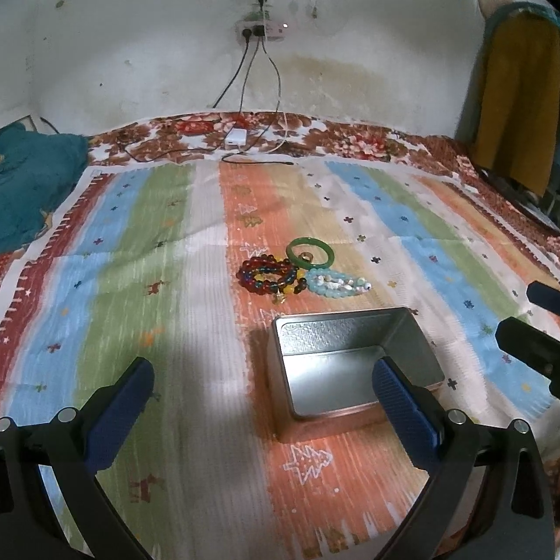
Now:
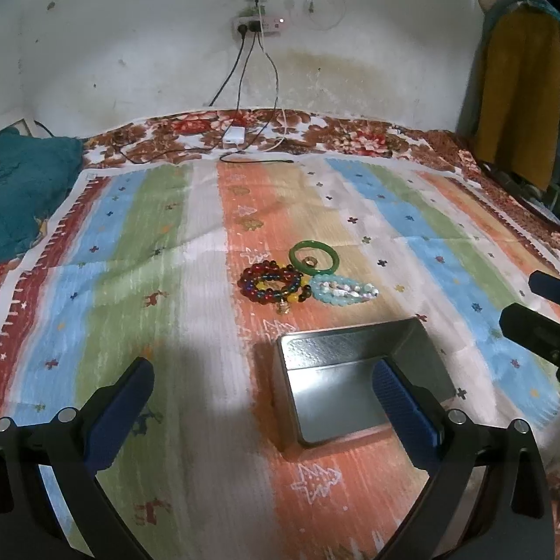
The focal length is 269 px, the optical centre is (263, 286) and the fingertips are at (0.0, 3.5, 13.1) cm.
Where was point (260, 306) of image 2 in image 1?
[257, 296]
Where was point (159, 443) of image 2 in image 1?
[156, 422]
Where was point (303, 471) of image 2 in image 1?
[296, 452]
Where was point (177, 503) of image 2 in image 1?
[171, 480]
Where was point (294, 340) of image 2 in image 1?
[288, 324]
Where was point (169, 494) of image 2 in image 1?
[164, 471]
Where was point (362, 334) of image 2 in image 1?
[353, 321]
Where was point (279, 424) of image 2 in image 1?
[273, 405]
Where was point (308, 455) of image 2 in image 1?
[300, 434]
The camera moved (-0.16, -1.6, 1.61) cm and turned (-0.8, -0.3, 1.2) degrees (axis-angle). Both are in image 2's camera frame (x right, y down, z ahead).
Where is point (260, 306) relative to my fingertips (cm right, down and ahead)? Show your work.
Match in image 1: (257, 296)
Lens distortion: small
Corrected for the turn = (257, 296) rotated by (0.8, 0.3, -1.2) degrees = (259, 292)
Shift in y = 292 - 306 = -14 px
Pixels from centre = 292 - 286 = 6 px
Depth = (focal length * move down - pixels from centre * move ahead) / shift = (269 * (-1.6) - 6 * 1.61) / (-14) = (-430.4 - 9.66) / (-14) = -440.06 / (-14) = 31.4 cm
Right of the camera = (x - centre x) * depth / focal length = (260 - 263) * 31.4 / 269 = -0.4 cm
Down from the camera = (y - centre y) * depth / focal length = (306 - 286) * 31.4 / 269 = 2.3 cm
Offset = (right, down, depth) - fingertips = (-0.4, 2.3, 31.4) - (0.0, 3.5, 13.1) = (-0.4, -1.2, 18.3) cm
Between the fingers? no
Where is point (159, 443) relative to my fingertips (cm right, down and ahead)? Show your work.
Match in image 1: (156, 422)
Lens distortion: too large to triangulate
Estimated depth ~ 18.8 cm
Right of the camera ~ -8.9 cm
Down from the camera ~ 13.4 cm
Offset = (right, down, depth) - fingertips = (-8.9, 13.4, 18.8) - (0.0, 3.5, 13.1) = (-8.9, 9.9, 5.7) cm
Between the fingers? no
